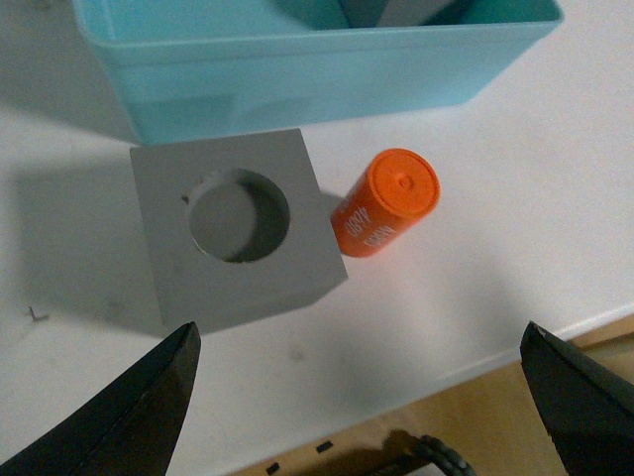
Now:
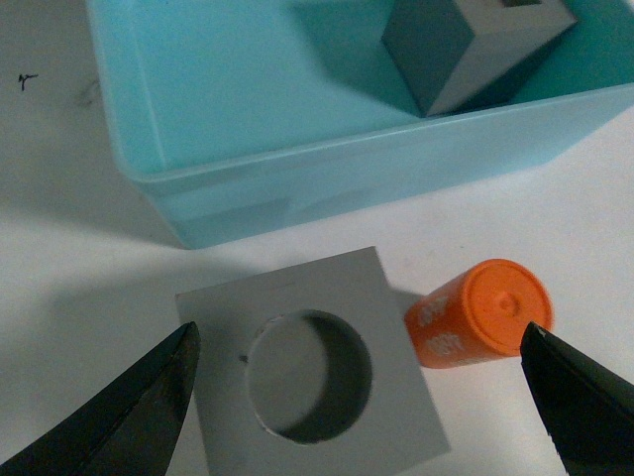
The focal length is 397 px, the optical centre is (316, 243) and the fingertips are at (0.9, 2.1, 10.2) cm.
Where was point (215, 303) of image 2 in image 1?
[162, 157]
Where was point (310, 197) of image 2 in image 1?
[253, 99]
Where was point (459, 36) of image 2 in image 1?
out of view
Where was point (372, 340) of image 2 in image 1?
[291, 193]
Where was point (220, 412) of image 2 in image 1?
[164, 233]
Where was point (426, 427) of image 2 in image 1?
[331, 263]
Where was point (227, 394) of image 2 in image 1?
[170, 222]
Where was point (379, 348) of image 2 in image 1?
[296, 202]
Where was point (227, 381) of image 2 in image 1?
[170, 213]
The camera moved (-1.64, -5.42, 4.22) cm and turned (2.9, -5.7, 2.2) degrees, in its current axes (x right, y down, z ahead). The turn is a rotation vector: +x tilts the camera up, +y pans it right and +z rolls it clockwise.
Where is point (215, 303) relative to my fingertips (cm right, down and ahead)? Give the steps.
In image 1: (162, 157)
Lens distortion: small
With the camera's turn undone = (162, 157) rotated by (-2.9, 5.7, -2.2) degrees = (204, 185)
Parallax in y = 185 - 303 = -118 px
Pixels from centre = 185 - 243 = -58 px
Depth = (focal length * move down - pixels from centre * move ahead) / parallax = (397 * (-5.42) - (-58) * 4.22) / (-118) = (-2151.74 - (-244.76)) / (-118) = -1906.98 / (-118) = 16.2 cm
Right of the camera = (x - centre x) * depth / focal length = (215 - 316) * 16.2 / 397 = -4.1 cm
Down from the camera = (y - centre y) * depth / focal length = (303 - 243) * 16.2 / 397 = 2.4 cm
Offset = (right, down, depth) - fingertips = (-4.1, 2.4, 16.2) - (0.9, 2.1, 10.2) = (-5.0, 0.3, 6.0) cm
Would closing now pinch that exact spot? no
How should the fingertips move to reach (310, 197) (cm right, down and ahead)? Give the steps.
In image 1: (253, 99)
Lens distortion: small
With the camera's turn undone = (253, 99) rotated by (-2.9, 5.7, -2.2) degrees = (289, 125)
Parallax in y = 125 - 197 = -72 px
Pixels from centre = 125 - 243 = -118 px
Depth = (focal length * move down - pixels from centre * move ahead) / parallax = (397 * (-5.42) - (-118) * 4.22) / (-72) = (-2151.74 - (-497.96)) / (-72) = -1653.78 / (-72) = 23.0 cm
Right of the camera = (x - centre x) * depth / focal length = (310 - 316) * 23.0 / 397 = -0.3 cm
Down from the camera = (y - centre y) * depth / focal length = (197 - 243) * 23.0 / 397 = -2.7 cm
Offset = (right, down, depth) - fingertips = (-0.3, -2.7, 23.0) - (0.9, 2.1, 10.2) = (-1.2, -4.8, 12.8) cm
Would closing now pinch that exact spot? no
